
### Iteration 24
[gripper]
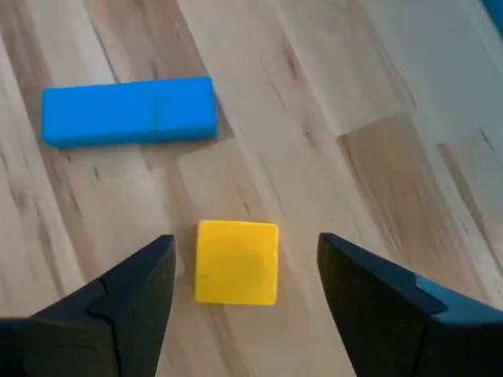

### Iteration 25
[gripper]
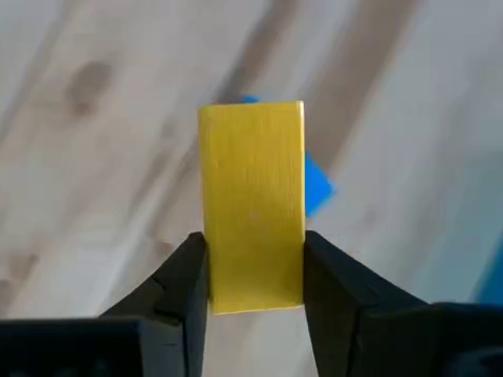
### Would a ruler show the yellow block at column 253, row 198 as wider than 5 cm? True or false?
False

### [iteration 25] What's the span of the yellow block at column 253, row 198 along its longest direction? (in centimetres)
5.8

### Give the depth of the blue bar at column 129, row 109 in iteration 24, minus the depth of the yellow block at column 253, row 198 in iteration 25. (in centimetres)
5.8

